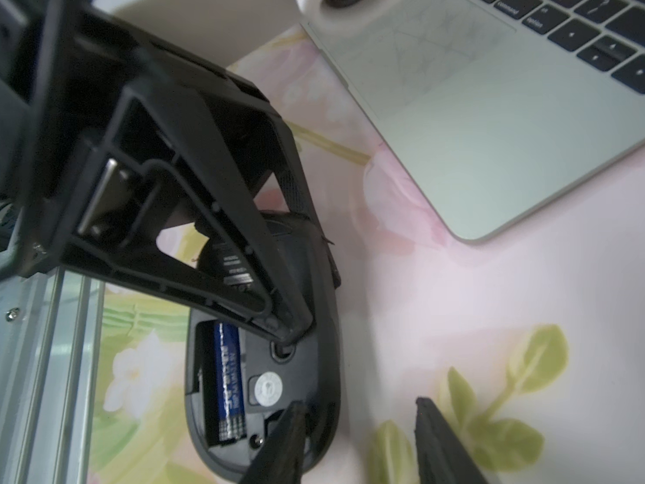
In the wrist camera image, what side-to-side and up-down translation aligns the tool tip with the black mouse at (x=319, y=370) (m)?
=> Left: 0.014m and up: 0.007m.
distance from camera to the black mouse at (x=319, y=370) (m)?
=> 0.102m.
